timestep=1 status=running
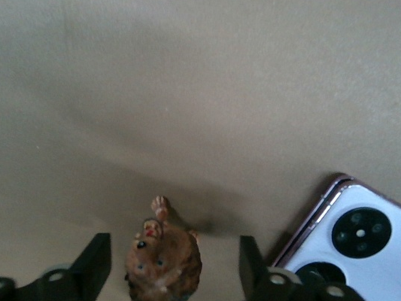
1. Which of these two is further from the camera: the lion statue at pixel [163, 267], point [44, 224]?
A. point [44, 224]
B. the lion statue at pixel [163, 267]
A
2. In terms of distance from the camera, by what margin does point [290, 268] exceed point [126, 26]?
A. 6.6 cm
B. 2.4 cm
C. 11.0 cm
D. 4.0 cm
B
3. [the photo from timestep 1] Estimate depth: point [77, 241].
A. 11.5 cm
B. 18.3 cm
B
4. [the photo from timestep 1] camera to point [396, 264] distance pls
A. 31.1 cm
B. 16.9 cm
B
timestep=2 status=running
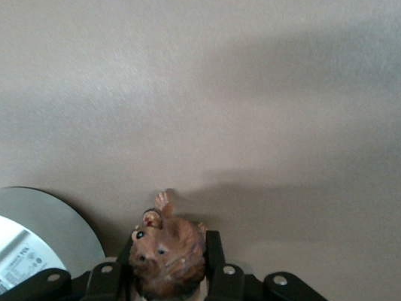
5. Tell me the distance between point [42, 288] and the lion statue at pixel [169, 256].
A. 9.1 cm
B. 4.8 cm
B
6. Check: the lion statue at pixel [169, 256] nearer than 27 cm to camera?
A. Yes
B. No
A
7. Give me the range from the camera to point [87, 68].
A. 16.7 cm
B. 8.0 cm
A
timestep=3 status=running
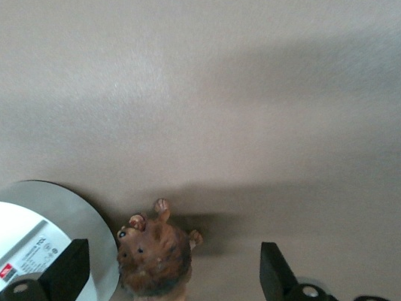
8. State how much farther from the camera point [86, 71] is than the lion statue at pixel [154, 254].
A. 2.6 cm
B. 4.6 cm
B
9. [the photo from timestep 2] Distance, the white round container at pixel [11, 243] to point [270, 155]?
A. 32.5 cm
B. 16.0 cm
B
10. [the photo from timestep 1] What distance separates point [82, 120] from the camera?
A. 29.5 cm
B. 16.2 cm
B
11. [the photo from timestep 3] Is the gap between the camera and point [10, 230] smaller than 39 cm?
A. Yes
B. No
A
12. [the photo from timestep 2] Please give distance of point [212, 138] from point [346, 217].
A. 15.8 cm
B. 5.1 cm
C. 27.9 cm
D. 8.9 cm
D
